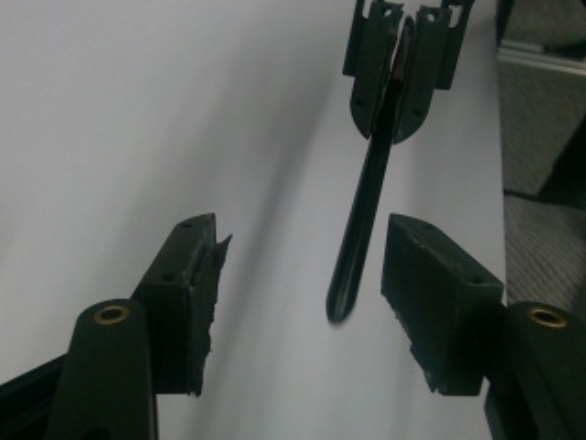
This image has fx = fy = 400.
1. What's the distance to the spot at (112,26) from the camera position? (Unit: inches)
12.3
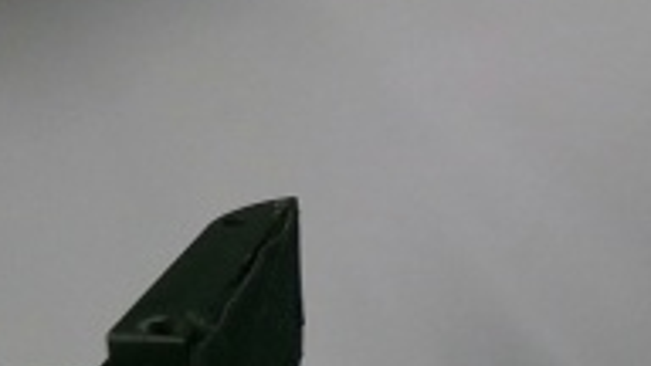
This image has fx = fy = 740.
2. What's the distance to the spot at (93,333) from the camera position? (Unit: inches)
8.7
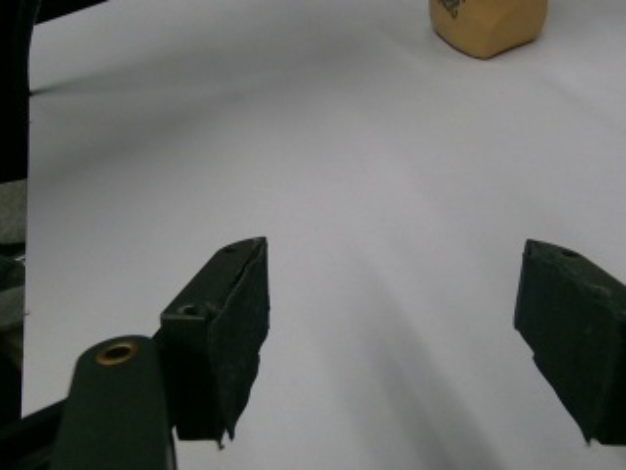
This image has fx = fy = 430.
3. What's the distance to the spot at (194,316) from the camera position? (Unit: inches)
2.8
